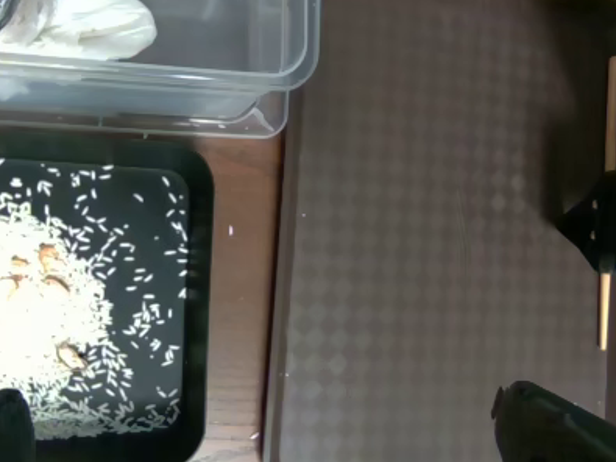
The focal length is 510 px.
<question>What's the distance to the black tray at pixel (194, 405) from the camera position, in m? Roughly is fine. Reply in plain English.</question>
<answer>Measured from the camera, the black tray at pixel (194, 405) is 0.31m away.</answer>
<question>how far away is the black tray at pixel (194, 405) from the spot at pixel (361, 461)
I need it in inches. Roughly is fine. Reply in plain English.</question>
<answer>The straight-line distance between the spot at pixel (361, 461) and the black tray at pixel (194, 405) is 5in.</answer>
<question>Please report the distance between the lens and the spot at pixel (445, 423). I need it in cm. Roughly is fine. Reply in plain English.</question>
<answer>Along the camera's viewing axis, the spot at pixel (445, 423) is 38cm out.</answer>
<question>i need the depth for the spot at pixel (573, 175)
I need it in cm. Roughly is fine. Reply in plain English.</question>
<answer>The distance from the camera to the spot at pixel (573, 175) is 43cm.</answer>
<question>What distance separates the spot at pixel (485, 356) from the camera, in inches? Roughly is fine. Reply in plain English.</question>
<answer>The spot at pixel (485, 356) has a depth from the camera of 16in.</answer>
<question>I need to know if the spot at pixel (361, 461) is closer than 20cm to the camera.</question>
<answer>no</answer>
